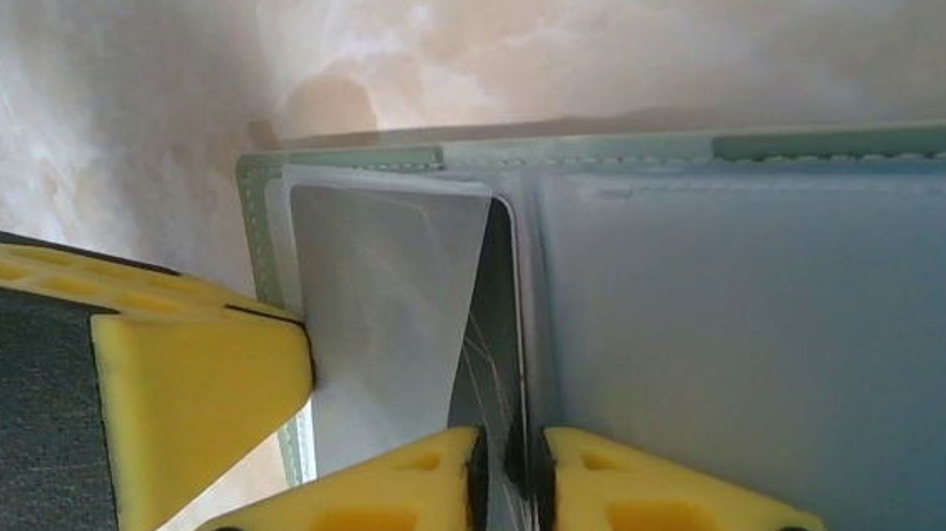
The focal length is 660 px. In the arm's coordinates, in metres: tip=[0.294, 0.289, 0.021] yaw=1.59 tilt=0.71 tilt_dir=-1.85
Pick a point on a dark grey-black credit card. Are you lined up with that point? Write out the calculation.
Dark grey-black credit card: at (507, 338)
Going straight down, the gripper lands at: (532, 444)
Offset right in the picture ≈ -0.006 m
Offset up in the picture ≈ 0.014 m
Picture right, in the arm's axes = (cos(yaw), sin(yaw)) = (cos(1.59), sin(1.59)) = (-0.019, 1.000)
Picture up, in the arm's axes = (-sin(yaw), cos(yaw)) = (-1.000, -0.019)
Move = offset right · picture right + offset up · picture up = -0.006 · (-0.019, 1.000) + 0.014 · (-1.000, -0.019) = (-0.014, -0.006) m
Target = tip + move = (0.294, 0.289) + (-0.014, -0.006) = (0.280, 0.283) m
Distance to move = √((-0.014)² + (-0.006)²) = 0.015 m
Lined up (within 0.02 m)? 0.015 < 0.02, so yes
